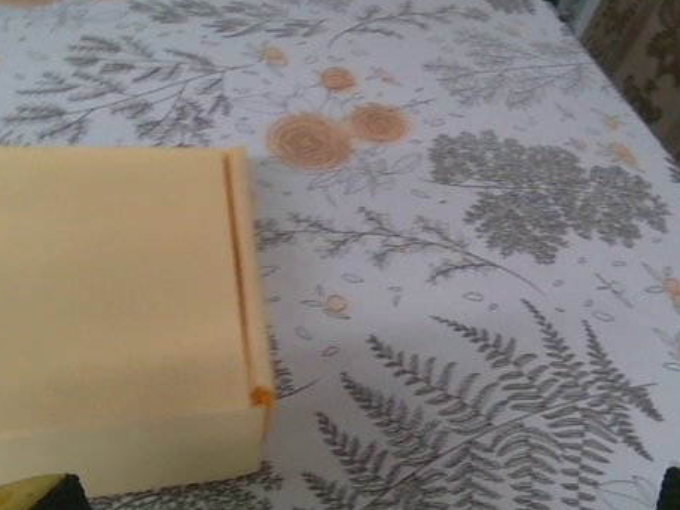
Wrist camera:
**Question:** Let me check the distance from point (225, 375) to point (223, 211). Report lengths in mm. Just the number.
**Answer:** 60

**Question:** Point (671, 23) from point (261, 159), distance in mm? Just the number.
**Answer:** 326

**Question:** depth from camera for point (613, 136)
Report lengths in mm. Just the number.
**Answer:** 336

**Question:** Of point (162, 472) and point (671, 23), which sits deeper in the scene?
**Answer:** point (671, 23)

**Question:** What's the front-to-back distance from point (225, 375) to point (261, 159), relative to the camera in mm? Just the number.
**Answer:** 115

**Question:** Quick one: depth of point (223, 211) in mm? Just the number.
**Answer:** 193

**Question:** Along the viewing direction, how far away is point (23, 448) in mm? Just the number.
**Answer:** 143

